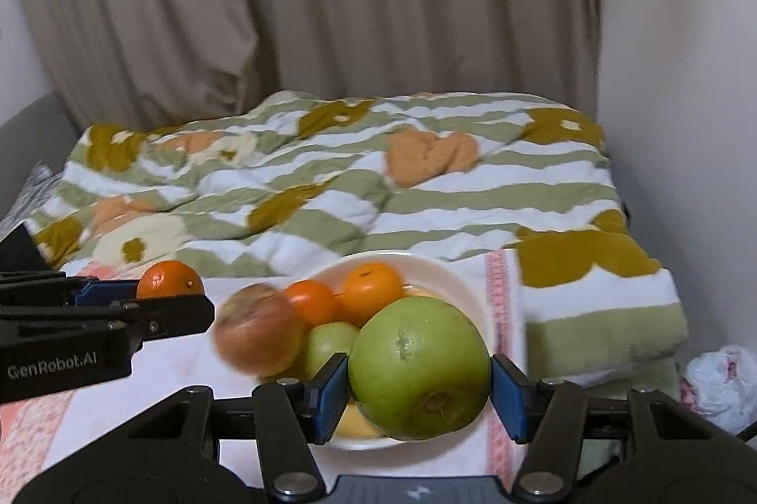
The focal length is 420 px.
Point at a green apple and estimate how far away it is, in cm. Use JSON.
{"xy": [418, 362], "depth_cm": 11.8}
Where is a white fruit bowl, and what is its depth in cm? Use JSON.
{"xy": [425, 273], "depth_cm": 39.4}
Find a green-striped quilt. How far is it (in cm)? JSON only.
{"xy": [287, 187], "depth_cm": 94.5}
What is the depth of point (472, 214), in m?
0.790
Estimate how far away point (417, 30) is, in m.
1.225
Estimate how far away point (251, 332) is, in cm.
26.6
